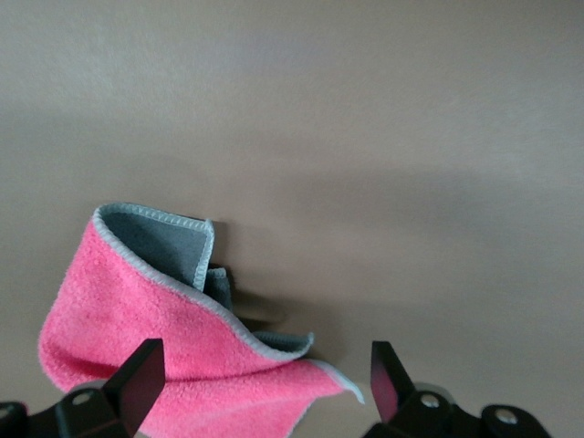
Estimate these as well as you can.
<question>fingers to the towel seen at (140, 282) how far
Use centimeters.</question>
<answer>7.8 cm</answer>
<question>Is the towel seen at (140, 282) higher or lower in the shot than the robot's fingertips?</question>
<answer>higher</answer>
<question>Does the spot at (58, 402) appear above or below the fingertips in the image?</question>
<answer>below</answer>
